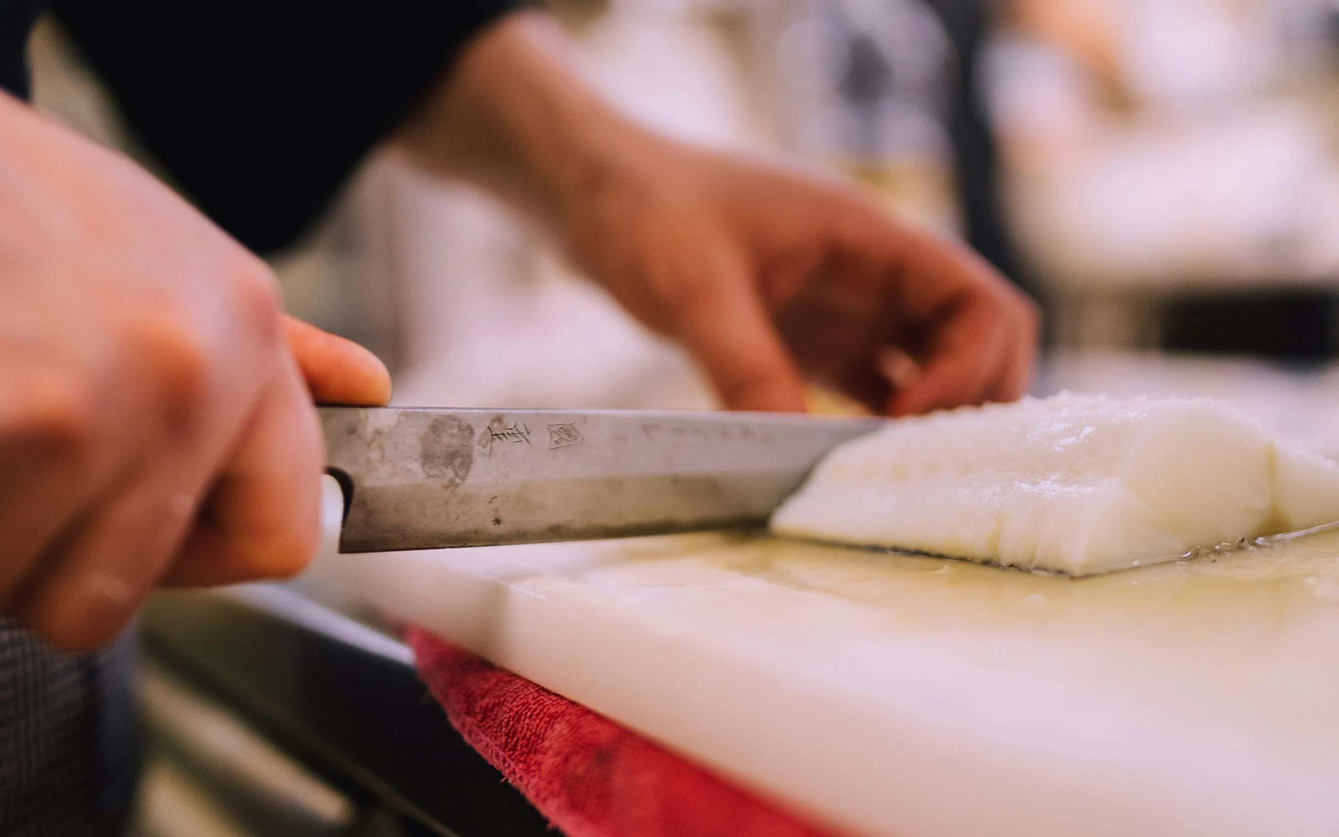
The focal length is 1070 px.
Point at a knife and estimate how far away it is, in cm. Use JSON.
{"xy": [561, 472], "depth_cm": 28.3}
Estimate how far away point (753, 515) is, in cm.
32.8
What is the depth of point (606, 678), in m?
0.24
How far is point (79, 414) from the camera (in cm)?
17.3
